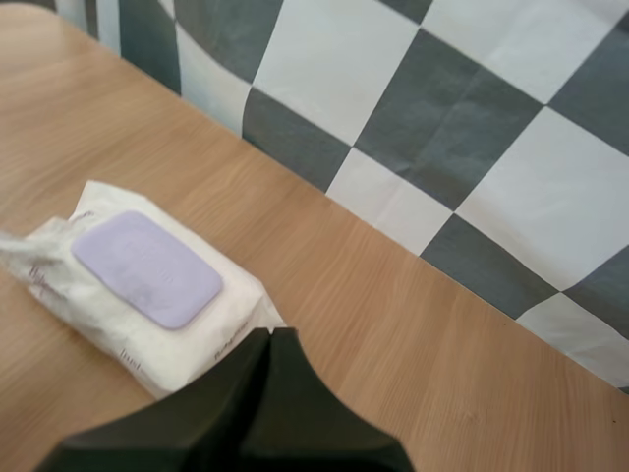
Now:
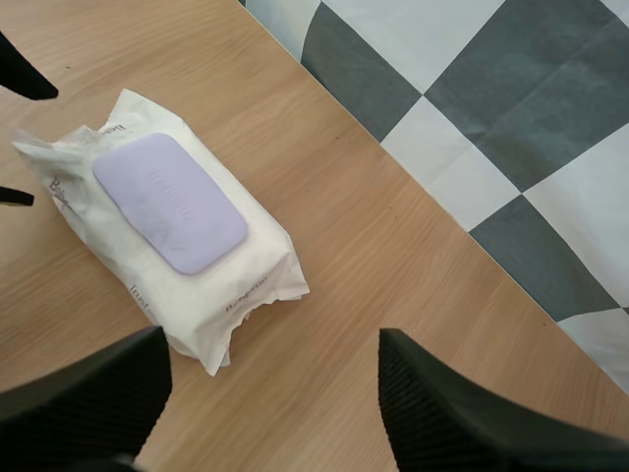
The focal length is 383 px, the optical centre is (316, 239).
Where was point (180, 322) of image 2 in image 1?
[173, 375]
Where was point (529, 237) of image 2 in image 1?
[470, 249]
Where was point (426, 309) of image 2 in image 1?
[397, 330]
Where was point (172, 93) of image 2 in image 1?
[131, 180]
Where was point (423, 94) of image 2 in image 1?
[352, 146]
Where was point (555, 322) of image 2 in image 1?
[514, 320]
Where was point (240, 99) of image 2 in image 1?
[194, 176]
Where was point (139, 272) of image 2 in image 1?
[127, 335]
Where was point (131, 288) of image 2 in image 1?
[121, 353]
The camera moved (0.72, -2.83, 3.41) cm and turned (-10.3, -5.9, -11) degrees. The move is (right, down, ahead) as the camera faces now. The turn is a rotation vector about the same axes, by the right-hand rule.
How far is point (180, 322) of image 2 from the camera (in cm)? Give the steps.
Same point in image 1: (173, 375)
Lens distortion: small
With the camera's turn undone = (173, 375) rotated by (10.3, 5.9, 11) degrees = (206, 275)
Shift in y = 275 - 322 = -47 px
Pixels from centre = 275 - 239 = 36 px
Depth = (focal length * move down - pixels from centre * move ahead) / shift = (383 * (-2.83) - 36 * 3.41) / (-47) = (-1083.89 - 122.76) / (-47) = -1206.65 / (-47) = 25.7 cm
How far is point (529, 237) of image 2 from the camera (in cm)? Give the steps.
Same point in image 1: (470, 249)
Lens distortion: small
With the camera's turn undone = (470, 249) rotated by (10.3, 5.9, 11) degrees = (520, 214)
Shift in y = 214 - 237 = -23 px
Pixels from centre = 214 - 239 = -25 px
Depth = (focal length * move down - pixels from centre * move ahead) / shift = (383 * (-2.83) - (-25) * 3.41) / (-23) = (-1083.89 - (-85.25)) / (-23) = -998.64 / (-23) = 43.4 cm
